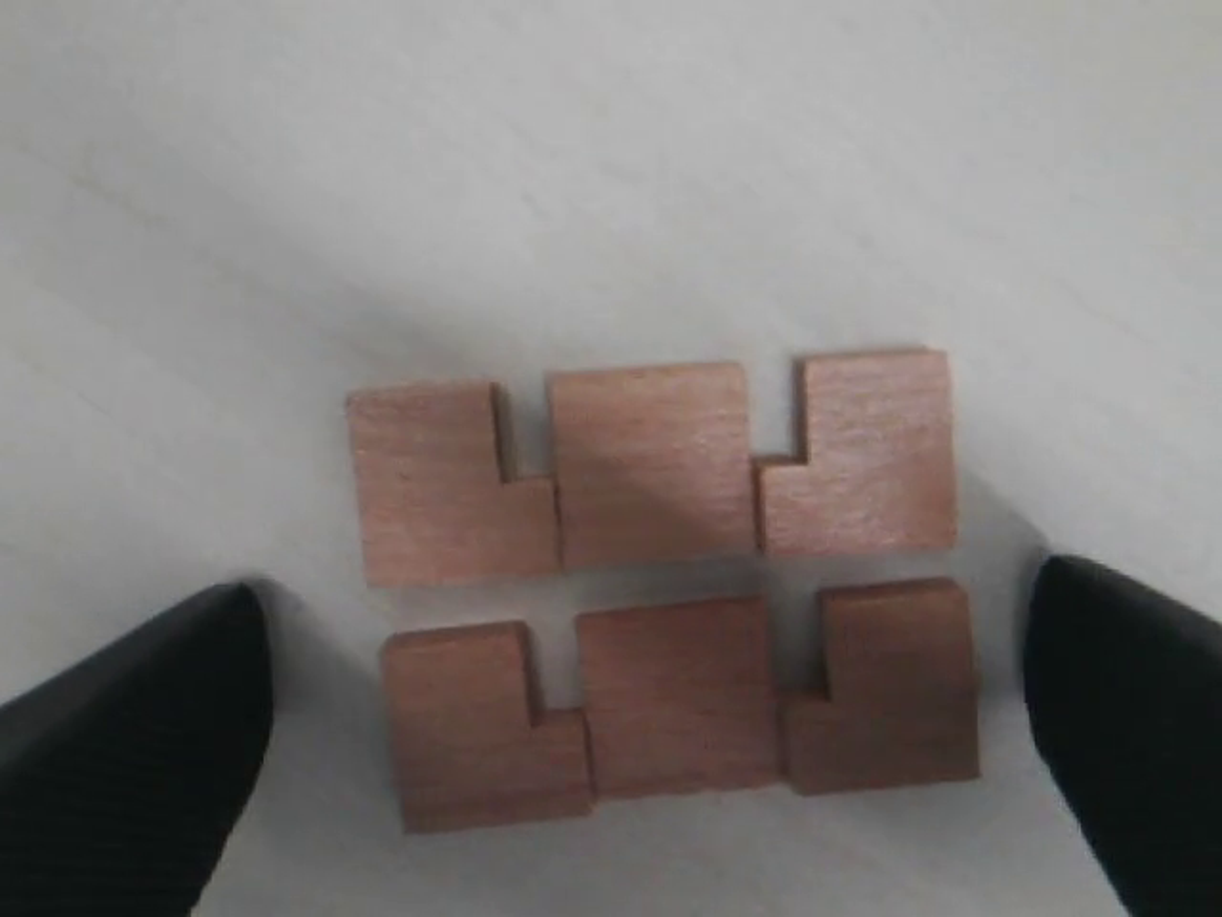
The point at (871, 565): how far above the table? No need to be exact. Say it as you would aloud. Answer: zero centimetres
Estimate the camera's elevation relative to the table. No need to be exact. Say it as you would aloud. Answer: twelve centimetres
